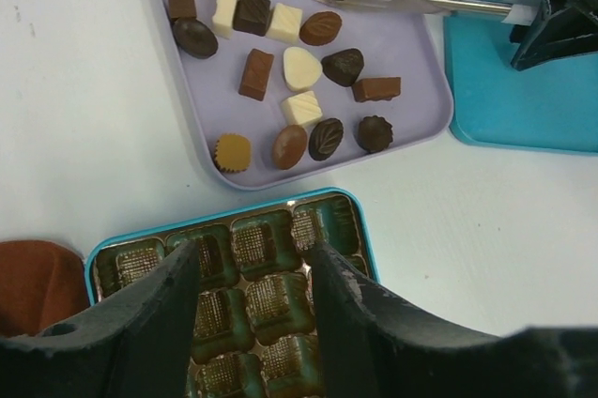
Operator: Measured horizontally, which side edge of the photo is a longer distance from the purple tray @ (390, 36): left or right? Answer in JSON.
Robot: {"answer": "left"}
Operator: Is a small rightward camera yaw a good way to centre the purple tray @ (390, 36)? Answer in JSON.
Robot: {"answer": "yes"}
